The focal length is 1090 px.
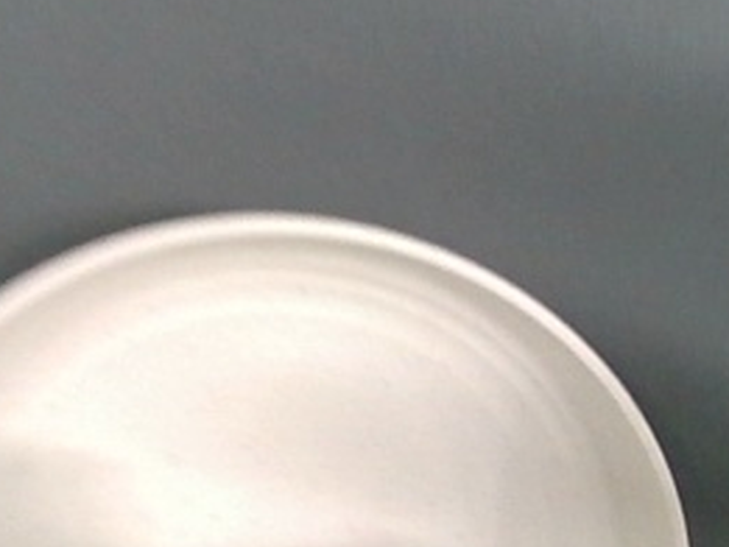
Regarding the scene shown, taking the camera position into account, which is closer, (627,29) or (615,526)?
(627,29)

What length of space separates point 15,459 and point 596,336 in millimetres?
141

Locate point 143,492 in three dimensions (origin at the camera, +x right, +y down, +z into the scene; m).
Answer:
(-0.054, 0.053, 0.256)

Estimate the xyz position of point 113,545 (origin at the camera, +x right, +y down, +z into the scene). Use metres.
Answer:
(-0.062, 0.067, 0.258)

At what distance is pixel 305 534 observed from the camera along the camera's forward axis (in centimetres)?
26.5

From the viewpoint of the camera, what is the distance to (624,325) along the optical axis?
0.266 m

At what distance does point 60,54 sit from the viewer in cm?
23.6

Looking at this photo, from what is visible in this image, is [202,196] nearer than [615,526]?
Yes

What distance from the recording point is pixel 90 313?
0.241 metres

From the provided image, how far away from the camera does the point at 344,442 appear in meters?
0.261

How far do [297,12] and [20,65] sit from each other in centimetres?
6.2

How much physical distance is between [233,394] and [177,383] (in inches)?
0.53

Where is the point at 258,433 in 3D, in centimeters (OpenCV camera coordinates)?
(-2.6, 3.9, 25.8)

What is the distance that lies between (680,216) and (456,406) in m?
0.069

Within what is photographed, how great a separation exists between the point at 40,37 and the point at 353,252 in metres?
0.084

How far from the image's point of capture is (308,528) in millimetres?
265

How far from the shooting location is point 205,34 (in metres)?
0.238

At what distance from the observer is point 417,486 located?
0.266 m

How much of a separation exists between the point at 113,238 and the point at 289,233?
41mm

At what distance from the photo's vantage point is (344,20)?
24.0 centimetres

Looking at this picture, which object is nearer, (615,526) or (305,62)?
(305,62)
